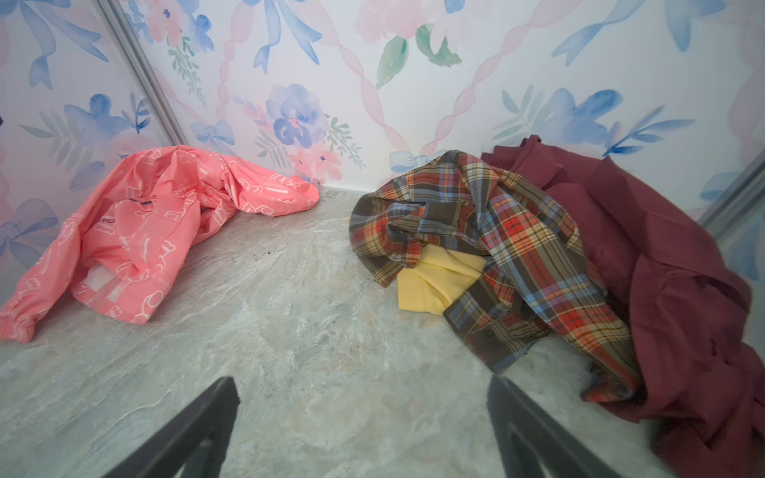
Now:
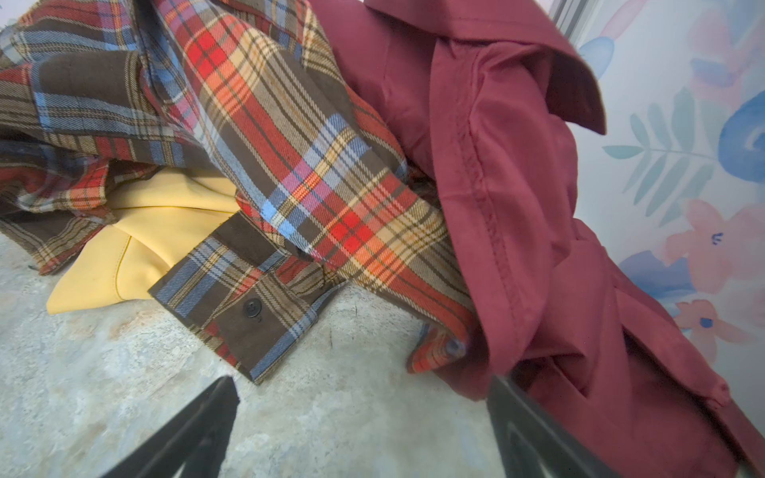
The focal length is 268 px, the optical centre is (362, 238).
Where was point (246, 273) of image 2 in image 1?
[483, 314]
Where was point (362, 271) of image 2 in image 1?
[576, 340]
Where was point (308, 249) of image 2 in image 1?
[547, 321]
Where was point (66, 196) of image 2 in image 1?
[406, 256]
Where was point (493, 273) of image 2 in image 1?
[656, 364]
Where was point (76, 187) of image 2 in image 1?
[409, 252]
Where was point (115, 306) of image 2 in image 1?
[416, 312]
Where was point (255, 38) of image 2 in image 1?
[543, 228]
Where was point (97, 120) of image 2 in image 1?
[433, 228]
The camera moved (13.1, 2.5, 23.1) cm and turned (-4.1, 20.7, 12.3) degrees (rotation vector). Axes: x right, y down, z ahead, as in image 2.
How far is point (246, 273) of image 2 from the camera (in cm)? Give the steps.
Same point in image 1: (483, 314)
Lens distortion: small
Corrected for the turn = (483, 314) rotated by (4.1, -20.7, -12.3) degrees = (388, 273)
Disparity in x = 388 - 246 = 142 px
Pixels from centre = 388 - 362 = 26 px
Depth = (focal length · move right - pixels from centre · move ahead) / disparity = (268 · 13.1 - 26 · 23.1) / 142 = (3510.8 - 600.6) / 142 = 2910.2 / 142 = 20.5 cm
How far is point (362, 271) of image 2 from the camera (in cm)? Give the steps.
Same point in image 1: (576, 340)
Lens distortion: small
Corrected for the turn = (576, 340) rotated by (4.1, -20.7, -12.3) degrees = (458, 273)
Disparity in x = 458 - 362 = 96 px
Pixels from centre = 458 - 362 = 96 px
Depth = (focal length · move right - pixels from centre · move ahead) / disparity = (268 · 13.1 - 96 · 23.1) / 96 = (3510.8 - 2217.6) / 96 = 1293.2 / 96 = 13.5 cm
